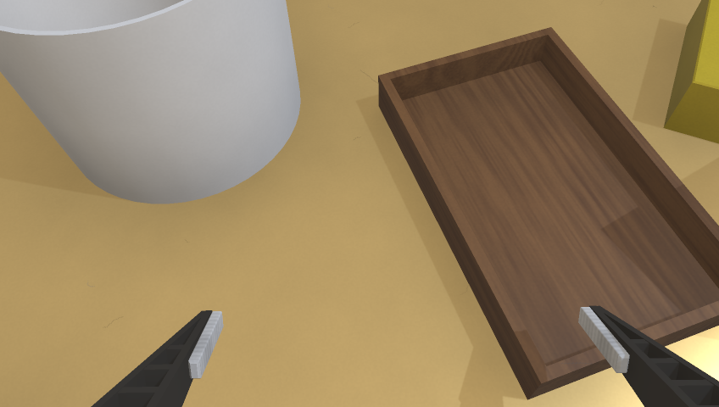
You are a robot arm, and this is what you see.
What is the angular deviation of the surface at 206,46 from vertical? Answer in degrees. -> 1 deg
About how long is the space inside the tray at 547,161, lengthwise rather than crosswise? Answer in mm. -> 110 millimeters
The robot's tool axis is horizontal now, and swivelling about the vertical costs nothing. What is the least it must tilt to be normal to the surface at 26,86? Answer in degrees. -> 1 deg
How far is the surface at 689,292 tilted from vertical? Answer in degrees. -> 90 deg
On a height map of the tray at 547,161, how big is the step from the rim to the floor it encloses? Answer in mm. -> 13 millimeters
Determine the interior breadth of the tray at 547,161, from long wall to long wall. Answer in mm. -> 63 millimeters
